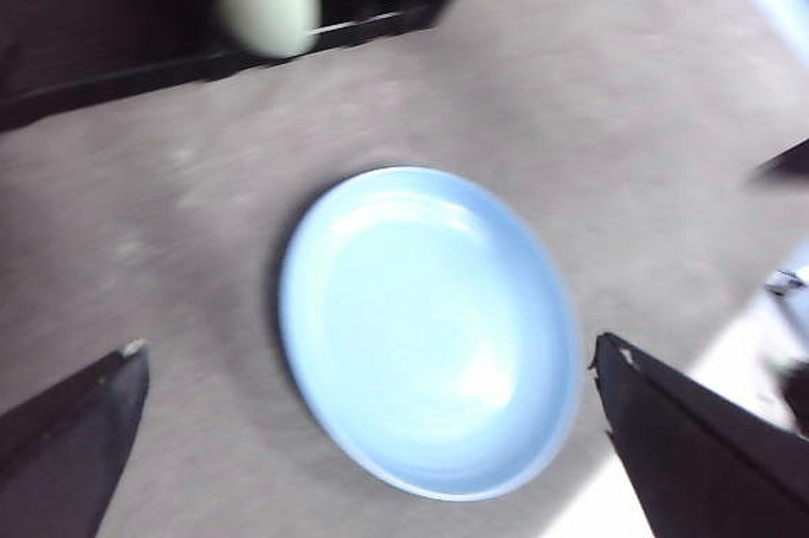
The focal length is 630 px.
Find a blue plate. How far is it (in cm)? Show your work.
Pixel: (433, 336)
Edge pixels: (351, 178), (508, 491)
Size in the image = sqrt((508 - 351)^2 + (491 - 178)^2) = 350 px
Actual size: about 19.9 cm
Distance = focal length * actual size / size in the image = 630 * 19.9 / 350 = 35.8 cm
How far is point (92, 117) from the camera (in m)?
0.368
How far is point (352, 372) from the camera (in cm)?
36.3
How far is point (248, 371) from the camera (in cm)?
34.6
